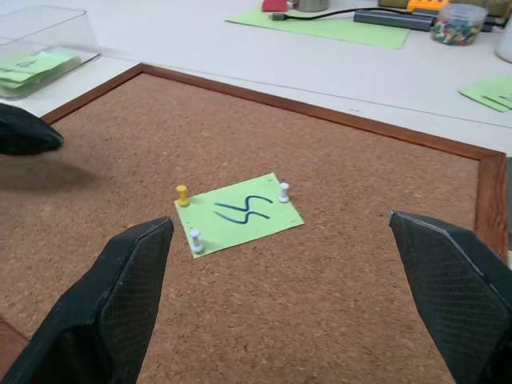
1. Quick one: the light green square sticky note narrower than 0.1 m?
Yes.
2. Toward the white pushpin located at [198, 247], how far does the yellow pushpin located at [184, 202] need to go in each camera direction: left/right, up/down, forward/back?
0.014 m to the right, then 0.026 m down, then 0.028 m back.
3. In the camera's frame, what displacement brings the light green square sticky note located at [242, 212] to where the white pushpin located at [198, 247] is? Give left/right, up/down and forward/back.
0.026 m to the left, then 0.020 m down, then 0.025 m back.
